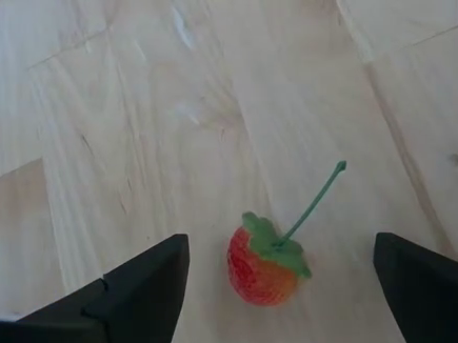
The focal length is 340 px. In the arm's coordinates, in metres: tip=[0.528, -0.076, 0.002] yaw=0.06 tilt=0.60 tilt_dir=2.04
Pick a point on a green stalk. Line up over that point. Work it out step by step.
Green stalk: pixel (313, 205)
Spot straight below the gripper: (284, 251)
Gap right in the image ≈ 0.010 m
Gap up in the image ≈ 0.014 m
Image right, in the arm's axes = (cos(yaw), sin(yaw)) = (cos(0.06), sin(0.06)) = (0.998, 0.060)
Image up, in the arm's axes = (-sin(yaw), cos(yaw)) = (-0.060, 0.998)
Move = gap right * image right + gap up * image up = 0.010 * (0.998, 0.060) + 0.014 * (-0.060, 0.998) = (0.009, 0.015) m
Goal = tip + move = (0.528, -0.076) + (0.009, 0.015) = (0.537, -0.061) m
Length of the move = sqrt(0.009^2 + 0.015^2) = 0.017 m
Already lined up (within 0.02 m)? 0.017 < 0.02, so yes
